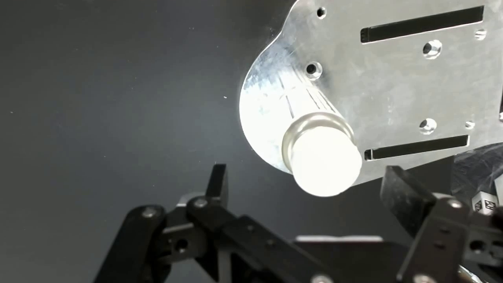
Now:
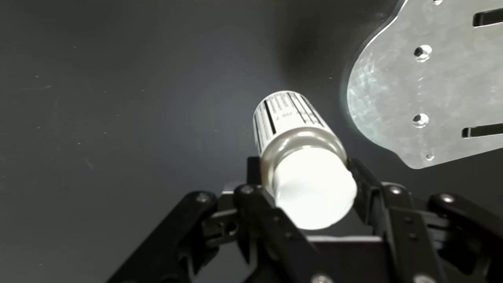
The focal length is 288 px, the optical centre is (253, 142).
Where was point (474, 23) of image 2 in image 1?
[362, 39]
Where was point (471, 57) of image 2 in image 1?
[364, 75]
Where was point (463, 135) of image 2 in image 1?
[366, 157]
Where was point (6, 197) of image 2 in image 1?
out of view
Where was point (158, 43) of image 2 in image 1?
[22, 56]
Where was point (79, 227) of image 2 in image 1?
out of view
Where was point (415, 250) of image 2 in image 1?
on the gripper
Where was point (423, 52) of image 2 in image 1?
[316, 70]
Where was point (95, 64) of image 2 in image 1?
out of view
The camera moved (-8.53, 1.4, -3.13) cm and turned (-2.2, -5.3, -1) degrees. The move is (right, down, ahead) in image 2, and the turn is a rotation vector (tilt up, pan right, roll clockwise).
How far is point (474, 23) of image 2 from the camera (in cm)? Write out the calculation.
Same point in image 1: (362, 39)
Lens distortion: small
Corrected for the turn = (362, 39) rotated by (2.2, 5.3, 1) degrees = (398, 24)
Shift in x = 398 - 474 = -76 px
Pixels from centre = 398 - 253 = 145 px
Depth = (focal length · move right - pixels from centre · move ahead) / shift = (288 · (-8.53) - 145 · (-3.13)) / (-76) = (-2456.64 - (-453.85)) / (-76) = -2002.79 / (-76) = 26.4 cm
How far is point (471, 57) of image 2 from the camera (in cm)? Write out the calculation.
Same point in image 1: (364, 75)
Lens distortion: small
Corrected for the turn = (364, 75) rotated by (2.2, 5.3, 1) degrees = (398, 62)
Shift in x = 398 - 471 = -73 px
Pixels from centre = 398 - 253 = 145 px
Depth = (focal length · move right - pixels from centre · move ahead) / shift = (288 · (-8.53) - 145 · (-3.13)) / (-73) = (-2456.64 - (-453.85)) / (-73) = -2002.79 / (-73) = 27.4 cm
